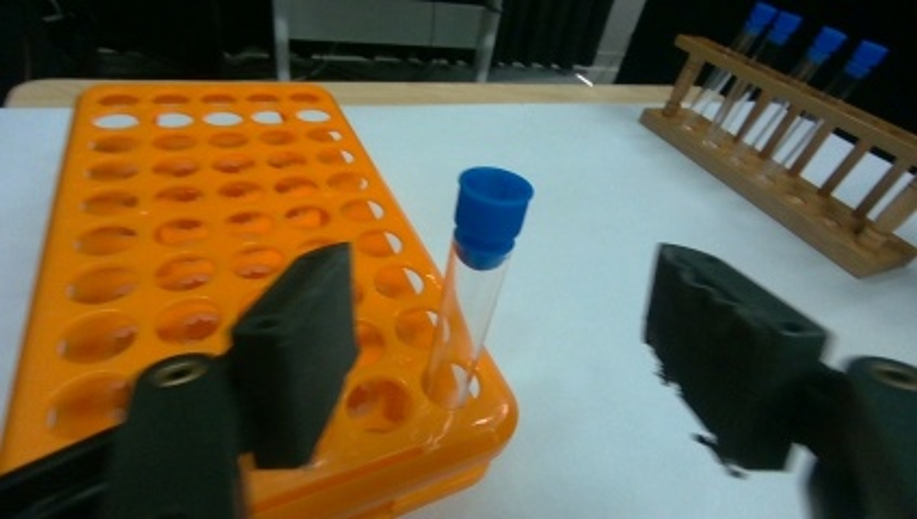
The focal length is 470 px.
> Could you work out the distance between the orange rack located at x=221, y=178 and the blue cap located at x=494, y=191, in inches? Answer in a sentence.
From the orange rack located at x=221, y=178 to the blue cap located at x=494, y=191 it is 5.7 in.
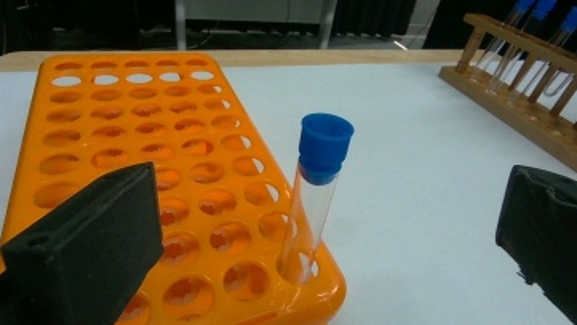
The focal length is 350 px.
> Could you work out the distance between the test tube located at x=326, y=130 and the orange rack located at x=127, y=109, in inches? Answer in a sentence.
From the test tube located at x=326, y=130 to the orange rack located at x=127, y=109 it is 6.2 in.
